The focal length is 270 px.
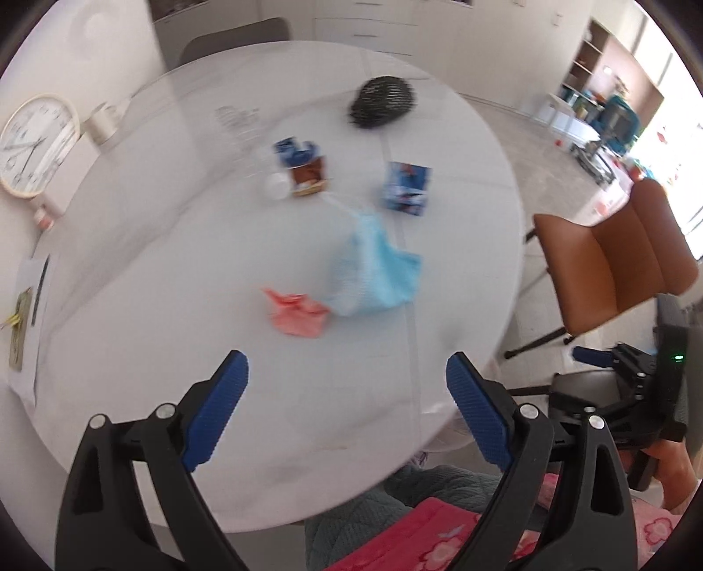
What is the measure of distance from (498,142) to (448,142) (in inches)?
5.07

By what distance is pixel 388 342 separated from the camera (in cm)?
26.1

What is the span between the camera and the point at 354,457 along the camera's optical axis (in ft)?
0.71

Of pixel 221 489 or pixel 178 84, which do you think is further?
pixel 178 84

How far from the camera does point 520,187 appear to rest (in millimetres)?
1435

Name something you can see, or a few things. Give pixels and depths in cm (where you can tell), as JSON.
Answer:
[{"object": "blue-and-brown candy wrapper", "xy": [303, 169], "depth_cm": 33.4}, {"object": "blue carton", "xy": [407, 187], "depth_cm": 31.1}, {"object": "white cup", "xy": [103, 123]}, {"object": "white round table", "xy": [176, 351], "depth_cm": 24.4}, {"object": "pink wrapper", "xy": [299, 312], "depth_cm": 25.7}, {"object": "pen", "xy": [40, 289]}]

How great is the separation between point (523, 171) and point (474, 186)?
5.594ft

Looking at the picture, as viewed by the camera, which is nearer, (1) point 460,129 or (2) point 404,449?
(2) point 404,449

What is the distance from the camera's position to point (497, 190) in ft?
1.18

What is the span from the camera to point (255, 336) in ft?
0.84

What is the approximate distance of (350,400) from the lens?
0.779 feet

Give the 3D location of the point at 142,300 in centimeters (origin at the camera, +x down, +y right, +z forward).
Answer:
(1.8, -25.2, 26.4)

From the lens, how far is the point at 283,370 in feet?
0.81

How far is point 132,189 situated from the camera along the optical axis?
1.105ft

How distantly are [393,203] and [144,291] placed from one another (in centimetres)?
32.9

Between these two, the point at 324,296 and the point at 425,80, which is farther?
the point at 425,80

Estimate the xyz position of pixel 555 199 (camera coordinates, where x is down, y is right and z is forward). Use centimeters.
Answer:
(-62.4, 150.4, 144.7)

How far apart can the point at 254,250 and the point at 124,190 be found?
32.0 cm
